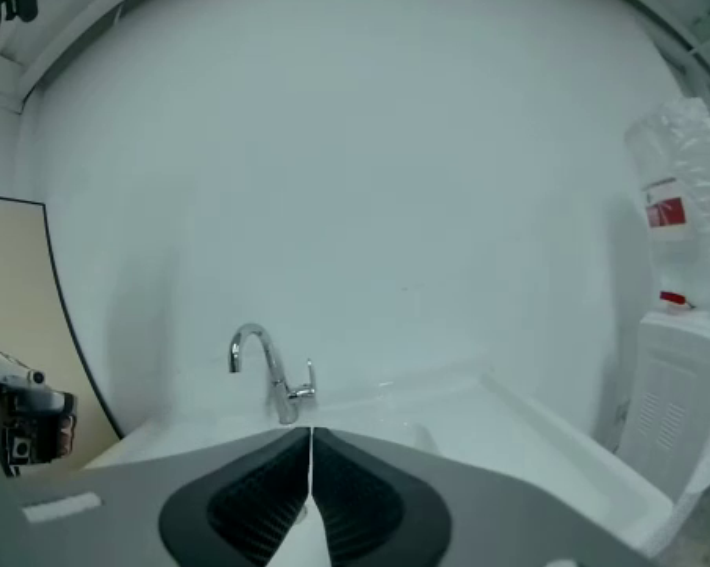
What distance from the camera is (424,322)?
0.58m

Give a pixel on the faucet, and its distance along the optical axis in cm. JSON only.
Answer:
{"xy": [275, 373], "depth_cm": 49.7}

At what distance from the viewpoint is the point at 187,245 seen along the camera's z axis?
0.55m

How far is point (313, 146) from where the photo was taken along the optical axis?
0.56m

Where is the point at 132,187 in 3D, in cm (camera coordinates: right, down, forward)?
(-68.2, -33.2, 54.2)

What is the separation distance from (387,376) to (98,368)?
40.27 inches

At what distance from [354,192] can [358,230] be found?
93 mm

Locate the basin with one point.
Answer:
(533, 426)

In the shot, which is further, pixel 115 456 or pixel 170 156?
pixel 170 156

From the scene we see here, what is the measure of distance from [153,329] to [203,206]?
0.40 m

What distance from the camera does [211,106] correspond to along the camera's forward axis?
55.1 cm

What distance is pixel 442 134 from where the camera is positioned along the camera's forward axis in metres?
0.57

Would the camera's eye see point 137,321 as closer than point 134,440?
No

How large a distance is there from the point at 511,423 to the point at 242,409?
65.2cm

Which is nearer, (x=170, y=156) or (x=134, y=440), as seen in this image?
(x=134, y=440)

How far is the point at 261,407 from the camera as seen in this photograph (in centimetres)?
55.5

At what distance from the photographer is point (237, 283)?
56.0 cm

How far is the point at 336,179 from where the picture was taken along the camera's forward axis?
56.7 centimetres

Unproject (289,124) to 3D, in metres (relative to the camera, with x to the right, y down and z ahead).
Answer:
(-0.156, -0.423, 0.561)
